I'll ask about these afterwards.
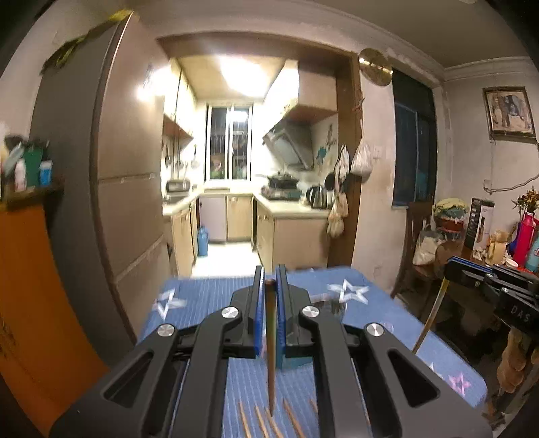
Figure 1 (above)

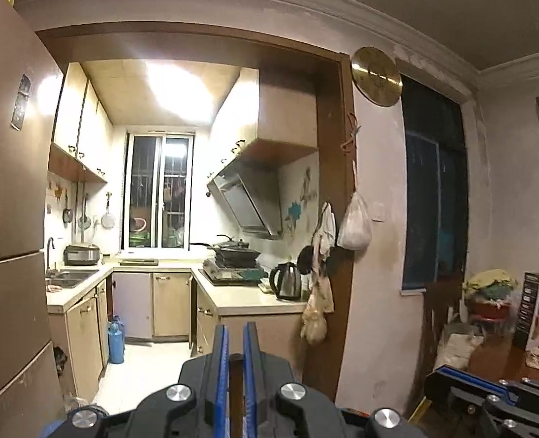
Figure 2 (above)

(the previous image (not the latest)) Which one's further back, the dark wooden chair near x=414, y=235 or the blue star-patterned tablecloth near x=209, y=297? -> The dark wooden chair.
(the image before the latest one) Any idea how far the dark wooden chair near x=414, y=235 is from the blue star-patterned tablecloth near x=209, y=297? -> 177 cm.
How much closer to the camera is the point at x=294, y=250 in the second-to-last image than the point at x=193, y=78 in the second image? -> 39 cm.
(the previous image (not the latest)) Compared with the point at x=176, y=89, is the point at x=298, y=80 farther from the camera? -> No.
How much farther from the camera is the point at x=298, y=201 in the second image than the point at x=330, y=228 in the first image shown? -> 42 cm.
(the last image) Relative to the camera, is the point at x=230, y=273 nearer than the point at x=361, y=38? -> No.
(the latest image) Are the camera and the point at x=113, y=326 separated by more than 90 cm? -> Yes.
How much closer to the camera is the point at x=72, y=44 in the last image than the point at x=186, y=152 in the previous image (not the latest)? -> 197 cm.
